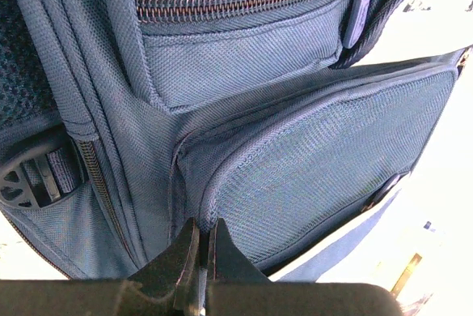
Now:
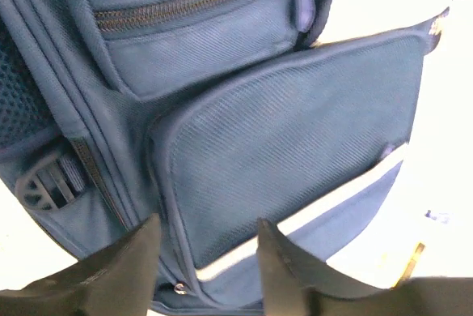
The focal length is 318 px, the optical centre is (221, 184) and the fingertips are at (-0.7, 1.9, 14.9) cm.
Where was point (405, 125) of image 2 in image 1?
[414, 156]
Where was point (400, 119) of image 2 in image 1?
[411, 150]
